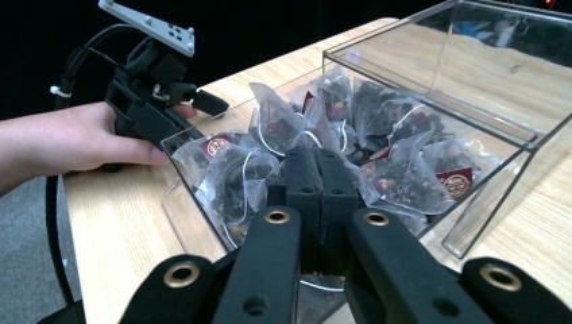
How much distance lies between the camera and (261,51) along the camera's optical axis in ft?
3.79

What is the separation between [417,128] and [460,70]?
21.9 cm

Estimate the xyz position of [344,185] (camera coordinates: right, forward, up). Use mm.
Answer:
(17, 86, -7)

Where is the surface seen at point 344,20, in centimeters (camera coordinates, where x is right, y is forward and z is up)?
(26.3, 129.7, 62.5)

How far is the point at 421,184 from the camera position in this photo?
0.489ft

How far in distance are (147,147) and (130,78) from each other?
6.2cm

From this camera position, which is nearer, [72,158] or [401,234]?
[401,234]

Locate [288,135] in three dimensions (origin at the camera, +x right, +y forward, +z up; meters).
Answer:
(0.002, 0.181, 0.016)

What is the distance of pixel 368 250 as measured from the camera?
0.207ft

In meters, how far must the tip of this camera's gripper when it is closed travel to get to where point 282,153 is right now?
0.07

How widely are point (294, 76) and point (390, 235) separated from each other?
1.283 feet

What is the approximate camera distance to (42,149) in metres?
0.26

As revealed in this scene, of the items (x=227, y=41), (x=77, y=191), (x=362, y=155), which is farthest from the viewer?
(x=227, y=41)

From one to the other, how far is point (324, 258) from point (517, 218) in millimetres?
235

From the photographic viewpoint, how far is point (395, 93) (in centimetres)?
18.9

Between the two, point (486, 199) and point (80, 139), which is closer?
point (486, 199)

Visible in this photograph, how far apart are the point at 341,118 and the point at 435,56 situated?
215 mm

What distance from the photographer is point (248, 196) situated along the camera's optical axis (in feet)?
0.54

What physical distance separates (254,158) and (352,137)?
0.07m

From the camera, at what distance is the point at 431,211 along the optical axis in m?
0.14

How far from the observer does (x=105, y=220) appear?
0.27 metres

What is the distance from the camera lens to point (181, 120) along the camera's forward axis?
0.894 ft

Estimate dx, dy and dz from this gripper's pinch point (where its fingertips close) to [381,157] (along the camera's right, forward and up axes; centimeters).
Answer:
(4.3, 4.6, 0.9)

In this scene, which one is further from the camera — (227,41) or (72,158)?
(227,41)

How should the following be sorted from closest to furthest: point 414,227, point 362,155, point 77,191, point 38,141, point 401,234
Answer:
point 401,234
point 414,227
point 362,155
point 38,141
point 77,191

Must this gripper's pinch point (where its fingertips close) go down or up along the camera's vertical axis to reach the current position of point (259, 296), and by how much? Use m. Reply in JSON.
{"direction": "down", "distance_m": 0.017}

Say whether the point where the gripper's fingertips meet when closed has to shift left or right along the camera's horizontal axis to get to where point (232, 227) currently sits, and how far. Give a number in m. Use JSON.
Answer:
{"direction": "left", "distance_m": 0.037}
